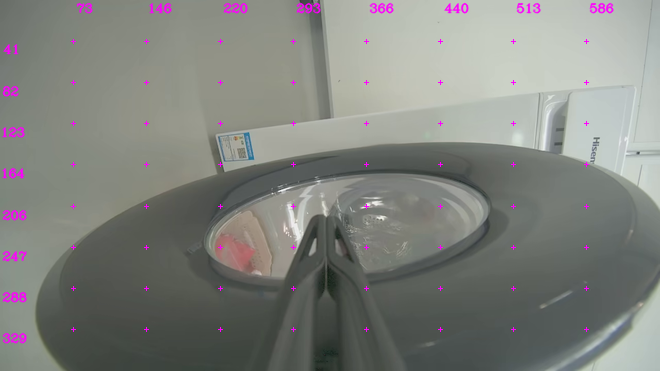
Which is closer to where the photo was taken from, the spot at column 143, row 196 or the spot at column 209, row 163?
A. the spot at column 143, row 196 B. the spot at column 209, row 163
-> A. the spot at column 143, row 196
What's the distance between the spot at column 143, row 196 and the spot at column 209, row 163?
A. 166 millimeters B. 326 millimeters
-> A. 166 millimeters
